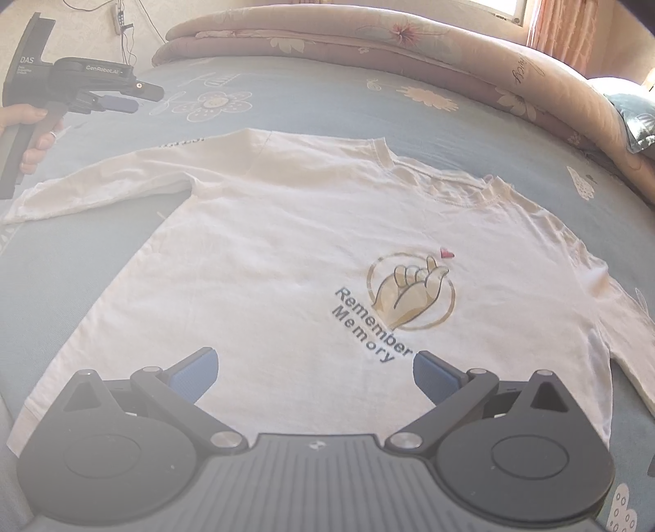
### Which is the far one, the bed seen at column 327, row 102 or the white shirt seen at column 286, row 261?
That's the bed.

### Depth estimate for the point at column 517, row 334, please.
The depth is 219 mm.

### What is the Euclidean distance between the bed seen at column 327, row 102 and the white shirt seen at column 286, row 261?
409 mm or so.

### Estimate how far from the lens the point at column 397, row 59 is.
Estimated at 687 mm.

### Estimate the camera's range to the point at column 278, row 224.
285 mm.

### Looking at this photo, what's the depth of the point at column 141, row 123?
It's about 465 mm away.

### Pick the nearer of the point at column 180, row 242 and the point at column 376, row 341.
The point at column 376, row 341 is nearer the lens.

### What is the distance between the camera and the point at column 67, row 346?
Maybe 192 mm.

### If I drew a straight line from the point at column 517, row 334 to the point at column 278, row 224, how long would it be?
Roughly 240 mm.

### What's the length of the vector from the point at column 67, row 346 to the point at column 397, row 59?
Looks like 959 mm.

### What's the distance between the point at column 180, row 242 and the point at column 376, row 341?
The distance is about 196 mm.

